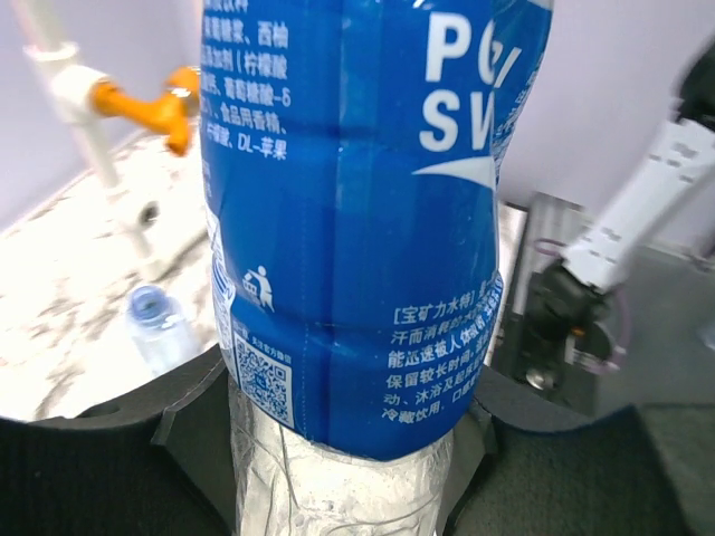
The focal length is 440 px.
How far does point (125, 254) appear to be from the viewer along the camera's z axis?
0.64 m

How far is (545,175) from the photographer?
0.80 m

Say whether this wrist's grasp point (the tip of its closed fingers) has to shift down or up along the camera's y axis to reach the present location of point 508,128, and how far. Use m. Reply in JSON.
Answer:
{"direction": "up", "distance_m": 0.043}

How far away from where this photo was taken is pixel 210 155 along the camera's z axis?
66 millimetres

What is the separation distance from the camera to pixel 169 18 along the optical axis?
0.81 meters

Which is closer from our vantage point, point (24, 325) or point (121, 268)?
point (24, 325)

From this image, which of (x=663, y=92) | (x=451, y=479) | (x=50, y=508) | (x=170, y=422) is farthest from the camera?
(x=663, y=92)

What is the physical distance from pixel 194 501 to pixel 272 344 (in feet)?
0.12

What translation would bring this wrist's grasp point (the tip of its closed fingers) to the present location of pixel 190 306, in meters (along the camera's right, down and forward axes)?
(-0.227, 0.026, 0.449)

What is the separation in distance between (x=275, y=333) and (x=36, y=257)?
2.332ft

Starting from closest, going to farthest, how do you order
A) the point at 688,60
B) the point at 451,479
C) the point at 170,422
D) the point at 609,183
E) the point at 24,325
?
1. the point at 170,422
2. the point at 451,479
3. the point at 24,325
4. the point at 688,60
5. the point at 609,183

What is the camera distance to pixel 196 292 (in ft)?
2.01

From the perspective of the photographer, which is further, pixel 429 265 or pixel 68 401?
pixel 68 401

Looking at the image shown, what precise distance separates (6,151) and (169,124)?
423 millimetres

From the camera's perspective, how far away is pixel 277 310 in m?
0.07

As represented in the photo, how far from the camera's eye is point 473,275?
6.9cm

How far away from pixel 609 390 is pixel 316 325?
0.65 meters

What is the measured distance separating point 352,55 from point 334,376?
0.05 metres

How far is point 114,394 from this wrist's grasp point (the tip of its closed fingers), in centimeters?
47.9

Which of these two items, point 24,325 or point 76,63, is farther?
point 24,325

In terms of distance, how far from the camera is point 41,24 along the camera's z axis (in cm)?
34.1

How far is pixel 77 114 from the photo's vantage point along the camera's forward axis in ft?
1.26

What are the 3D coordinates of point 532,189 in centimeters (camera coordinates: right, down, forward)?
(32.8, -16.2, 83.7)

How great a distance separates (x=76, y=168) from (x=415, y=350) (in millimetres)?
844

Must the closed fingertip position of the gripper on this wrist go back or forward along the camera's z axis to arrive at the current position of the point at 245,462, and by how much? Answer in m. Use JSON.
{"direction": "back", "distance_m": 0.036}

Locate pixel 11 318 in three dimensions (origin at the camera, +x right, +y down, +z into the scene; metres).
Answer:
(-0.449, 0.058, 0.556)

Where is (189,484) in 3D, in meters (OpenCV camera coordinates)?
(-0.031, 0.038, 0.078)
